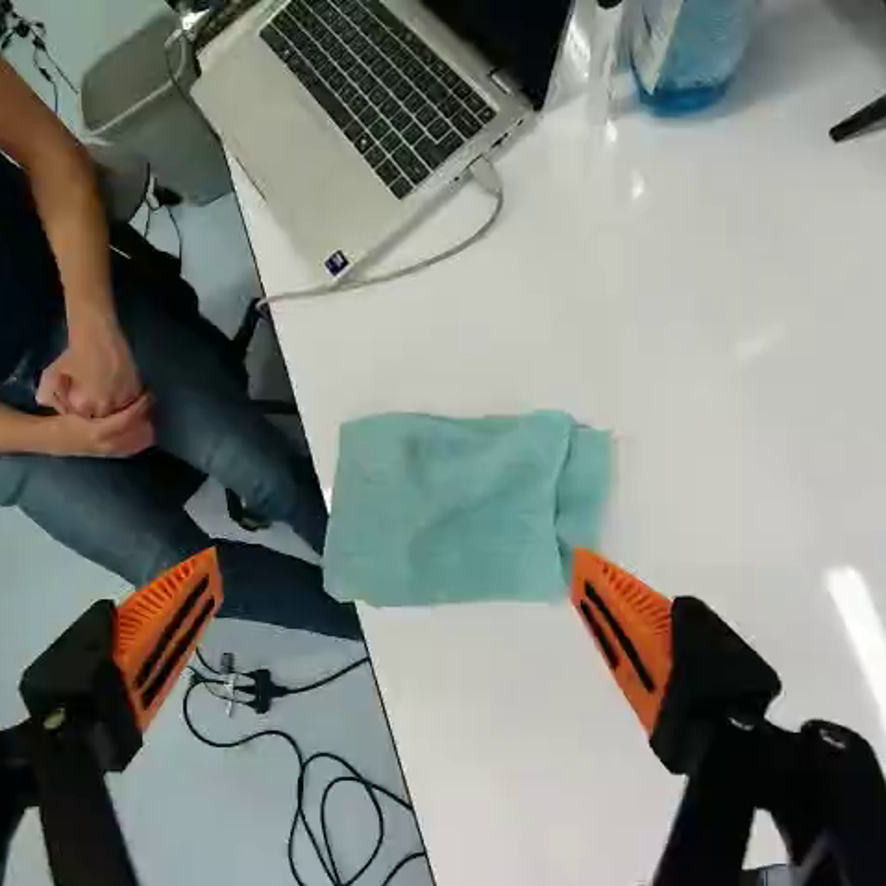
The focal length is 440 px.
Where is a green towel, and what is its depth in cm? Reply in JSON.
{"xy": [455, 515], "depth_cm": 29.6}
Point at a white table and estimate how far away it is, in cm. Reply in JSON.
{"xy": [779, 370], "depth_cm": 28.6}
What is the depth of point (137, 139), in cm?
120.1
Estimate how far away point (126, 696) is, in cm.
11.8
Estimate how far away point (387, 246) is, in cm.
38.5
